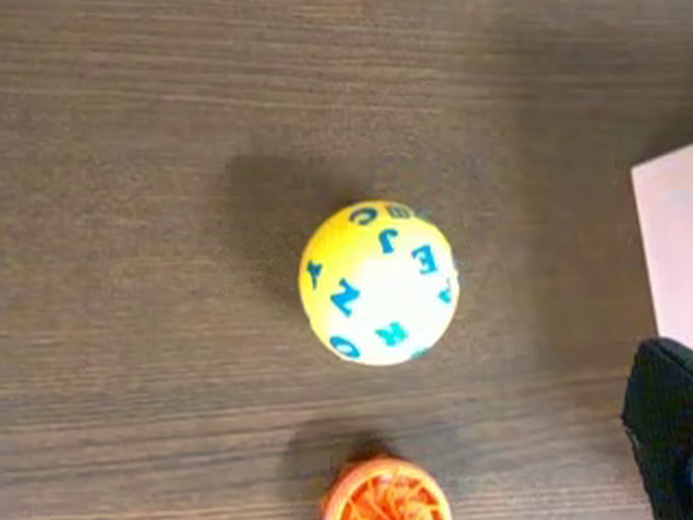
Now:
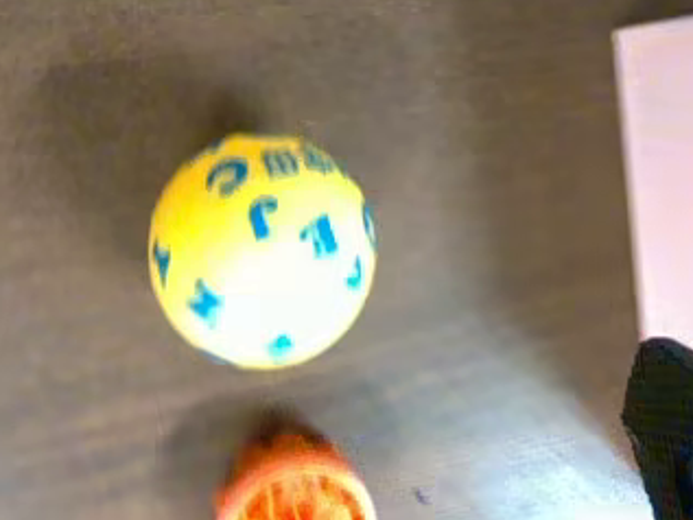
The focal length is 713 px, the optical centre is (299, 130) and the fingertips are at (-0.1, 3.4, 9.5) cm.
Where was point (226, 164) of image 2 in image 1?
[362, 210]
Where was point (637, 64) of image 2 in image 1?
[645, 189]
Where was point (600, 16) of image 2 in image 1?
[619, 159]
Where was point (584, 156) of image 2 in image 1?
[613, 260]
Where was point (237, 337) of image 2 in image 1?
[365, 322]
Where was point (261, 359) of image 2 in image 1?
[379, 347]
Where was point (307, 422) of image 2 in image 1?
[396, 448]
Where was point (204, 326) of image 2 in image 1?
[342, 314]
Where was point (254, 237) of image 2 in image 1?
[382, 251]
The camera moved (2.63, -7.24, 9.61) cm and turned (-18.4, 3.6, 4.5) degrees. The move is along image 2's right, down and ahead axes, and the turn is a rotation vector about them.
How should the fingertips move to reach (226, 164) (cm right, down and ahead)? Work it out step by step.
Match in image 1: (362, 210)
Lens distortion: small
Without the rotation = (362, 210) rotated by (18.4, -3.6, -4.5) degrees = (314, -25)
Parallax in y = -25 − 164 = -189 px
Pixels from centre = -25 − 130 = -155 px
Depth = (focal length × move down − pixels from centre × move ahead) ÷ parallax = (713 × (-7.24) − (-155) × 9.61) ÷ (-189) = (-5162.12 − (-1489.55)) ÷ (-189) = -3672.57 ÷ (-189) = 19.4 cm
Right of the camera = (x − centre x) × depth ÷ focal length = (226 − 299) × 19.4 ÷ 713 = -2.0 cm
Down from the camera = (y − centre y) × depth ÷ focal length = (164 − 130) × 19.4 ÷ 713 = 0.9 cm
Offset = (right, down, depth) − fingertips = (-2.0, 0.9, 19.4) − (-0.1, 3.4, 9.5) = (-1.9, -2.5, 9.9) cm
Between the fingers? no
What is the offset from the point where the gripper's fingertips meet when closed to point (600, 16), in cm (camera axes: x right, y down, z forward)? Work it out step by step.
Match in image 1: (619, 159)
Lens distortion: small
Without the rotation = (619, 159) rotated by (18.4, -3.6, -4.5) degrees = (571, -97)
Parallax in y = -97 − 16 = -113 px
Pixels from centre = -97 − 130 = -227 px
Depth = (focal length × move down − pixels from centre × move ahead) ÷ parallax = (713 × (-7.24) − (-227) × 9.61) ÷ (-113) = (-5162.12 − (-2181.47)) ÷ (-113) = -2980.65 ÷ (-113) = 26.4 cm
Right of the camera = (x − centre x) × depth ÷ focal length = (600 − 299) × 26.4 ÷ 713 = 11.1 cm
Down from the camera = (y − centre y) × depth ÷ focal length = (16 − 130) × 26.4 ÷ 713 = -4.2 cm
Offset = (right, down, depth) − fingertips = (11.1, -4.2, 26.4) − (-0.1, 3.4, 9.5) = (11.2, -7.6, 16.9) cm
Between the fingers? no
